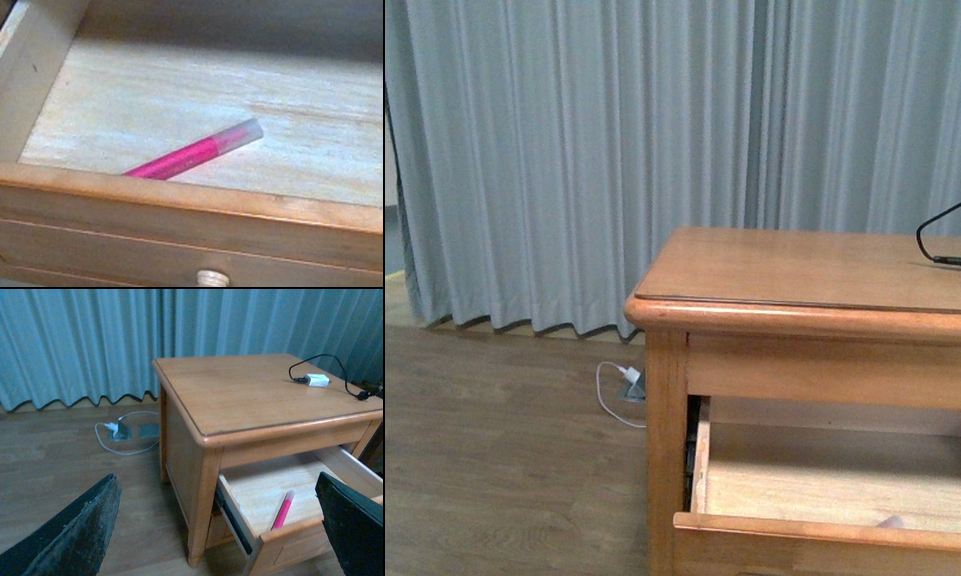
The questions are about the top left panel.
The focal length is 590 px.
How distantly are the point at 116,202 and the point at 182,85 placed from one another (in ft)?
0.64

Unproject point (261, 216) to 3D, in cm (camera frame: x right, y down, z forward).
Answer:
(3.2, 3.3, 26.0)

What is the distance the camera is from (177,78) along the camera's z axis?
464mm

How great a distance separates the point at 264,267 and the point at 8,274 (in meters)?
0.20

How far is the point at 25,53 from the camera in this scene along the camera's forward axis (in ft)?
1.41

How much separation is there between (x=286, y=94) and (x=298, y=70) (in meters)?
0.03

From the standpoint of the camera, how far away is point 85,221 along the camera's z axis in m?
0.30

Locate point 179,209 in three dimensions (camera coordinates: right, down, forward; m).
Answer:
(-0.005, 0.031, 0.271)

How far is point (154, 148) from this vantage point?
0.43 meters

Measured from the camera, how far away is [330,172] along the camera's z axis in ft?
1.31

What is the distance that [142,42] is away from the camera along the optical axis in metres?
0.49

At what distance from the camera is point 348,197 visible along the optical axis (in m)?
0.39

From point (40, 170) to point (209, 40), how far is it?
0.23m

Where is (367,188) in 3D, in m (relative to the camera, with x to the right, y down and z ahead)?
(0.118, 0.030, 0.388)

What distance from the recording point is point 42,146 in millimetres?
436

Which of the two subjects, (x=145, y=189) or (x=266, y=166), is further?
(x=266, y=166)

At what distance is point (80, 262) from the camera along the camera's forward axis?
35.6 centimetres

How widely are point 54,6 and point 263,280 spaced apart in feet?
0.90

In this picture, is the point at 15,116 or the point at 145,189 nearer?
the point at 145,189

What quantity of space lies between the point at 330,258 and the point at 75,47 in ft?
0.99
